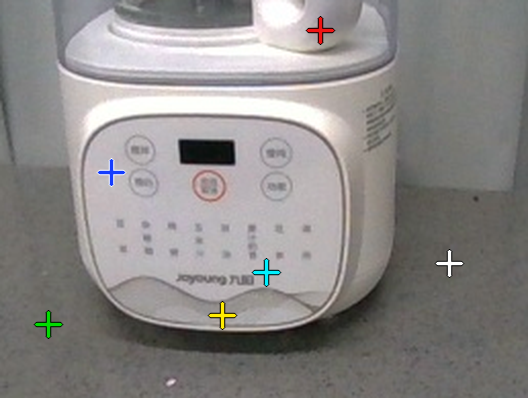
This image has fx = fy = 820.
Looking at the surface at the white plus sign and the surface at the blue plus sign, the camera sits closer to the surface at the blue plus sign.
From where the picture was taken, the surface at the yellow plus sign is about 484 millimeters away.
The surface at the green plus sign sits 543 millimeters from the camera.
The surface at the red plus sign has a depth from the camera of 449 millimeters.
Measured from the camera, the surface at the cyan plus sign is 470 millimeters away.
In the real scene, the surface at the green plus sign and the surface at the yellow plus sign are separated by 134 millimeters, point to point.
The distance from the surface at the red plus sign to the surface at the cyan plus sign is 137 millimeters.
